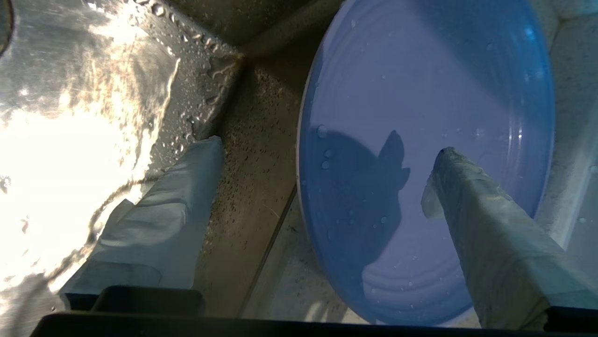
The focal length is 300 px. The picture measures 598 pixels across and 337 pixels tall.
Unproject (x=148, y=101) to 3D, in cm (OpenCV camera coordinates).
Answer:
(-15.8, -7.0, 31.4)

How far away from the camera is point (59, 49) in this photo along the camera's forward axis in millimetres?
275

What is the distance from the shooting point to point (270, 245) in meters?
0.167

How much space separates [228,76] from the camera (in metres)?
0.348

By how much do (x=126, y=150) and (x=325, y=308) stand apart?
0.835ft

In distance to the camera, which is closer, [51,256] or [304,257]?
[304,257]

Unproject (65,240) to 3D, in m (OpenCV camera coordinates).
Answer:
(-0.226, 0.069, 0.288)

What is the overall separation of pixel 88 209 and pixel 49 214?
3.0 centimetres

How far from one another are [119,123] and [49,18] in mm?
105

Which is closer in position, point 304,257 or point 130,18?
point 304,257

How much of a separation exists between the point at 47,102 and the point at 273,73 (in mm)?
209

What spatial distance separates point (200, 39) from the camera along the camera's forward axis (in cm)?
33.0

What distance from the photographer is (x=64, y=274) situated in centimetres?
29.0

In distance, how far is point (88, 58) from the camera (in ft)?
0.937

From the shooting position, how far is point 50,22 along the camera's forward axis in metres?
0.270

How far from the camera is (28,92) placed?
0.879 feet

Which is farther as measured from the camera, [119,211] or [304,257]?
[119,211]

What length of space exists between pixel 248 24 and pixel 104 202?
229 mm

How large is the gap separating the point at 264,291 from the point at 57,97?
271 millimetres

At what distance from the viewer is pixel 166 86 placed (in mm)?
320

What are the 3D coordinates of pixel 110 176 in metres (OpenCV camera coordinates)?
(-0.191, 0.008, 0.303)
